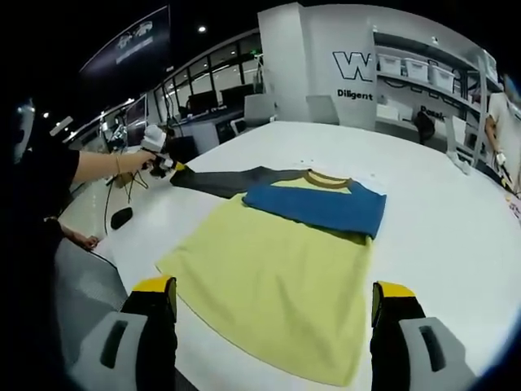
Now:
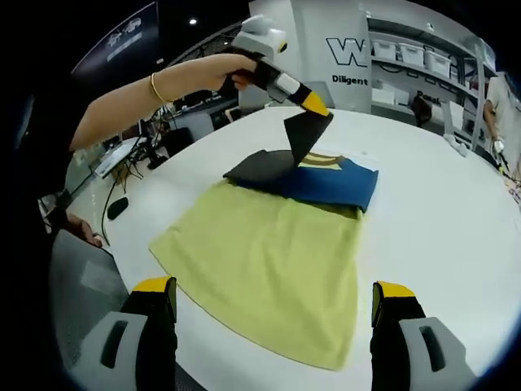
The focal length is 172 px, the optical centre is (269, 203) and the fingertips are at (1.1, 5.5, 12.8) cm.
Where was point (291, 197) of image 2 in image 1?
[303, 221]
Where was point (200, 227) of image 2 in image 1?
[210, 248]
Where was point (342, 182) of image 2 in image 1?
[352, 207]
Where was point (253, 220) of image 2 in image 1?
[263, 243]
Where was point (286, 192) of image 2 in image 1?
[297, 216]
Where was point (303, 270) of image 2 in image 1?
[314, 297]
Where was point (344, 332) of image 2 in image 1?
[353, 354]
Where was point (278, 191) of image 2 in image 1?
[289, 215]
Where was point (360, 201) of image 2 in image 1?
[369, 228]
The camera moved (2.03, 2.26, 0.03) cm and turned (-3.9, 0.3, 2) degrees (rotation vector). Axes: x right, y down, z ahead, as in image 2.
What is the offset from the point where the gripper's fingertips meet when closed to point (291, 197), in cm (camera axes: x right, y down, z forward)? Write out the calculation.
Match in image 1: (303, 221)
Lens distortion: small
Without the rotation = (303, 221) rotated by (3.9, -0.3, -2) degrees = (302, 208)
Disparity in x = 302 − 291 = 11 px
Pixels from centre = 302 − 269 = 33 px
Depth = (focal length × move right − pixels from centre × move ahead) ÷ disparity = (172 × 2.03 − 33 × 0.03) ÷ 11 = (349.16 − 0.99) ÷ 11 = 348.17 ÷ 11 = 31.7 cm
Right of the camera = (x − centre x) × depth ÷ focal length = (291 − 269) × 31.7 ÷ 172 = 4.1 cm
Down from the camera = (y − centre y) × depth ÷ focal length = (197 − 203) × 31.7 ÷ 172 = -1.1 cm
Offset = (right, down, depth) − fingertips = (4.1, -1.1, 31.7) − (1.1, 5.5, 12.8) = (3.0, -6.6, 18.9) cm
Would closing now pinch that exact spot? no
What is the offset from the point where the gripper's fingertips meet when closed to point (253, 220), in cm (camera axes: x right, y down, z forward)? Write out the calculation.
Match in image 1: (263, 243)
Lens distortion: too large to triangulate
Estimated depth ≈ 29.7 cm
Right of the camera = (x − centre x) × depth ÷ focal length = (253 − 269) × 29.7 ÷ 172 = -2.8 cm
Down from the camera = (y − centre y) × depth ÷ focal length = (220 − 203) × 29.7 ÷ 172 = 2.9 cm
Offset = (right, down, depth) − fingertips = (-2.8, 2.9, 29.7) − (1.1, 5.5, 12.8) = (-3.9, -2.6, 16.9) cm
Would closing now pinch that exact spot? no
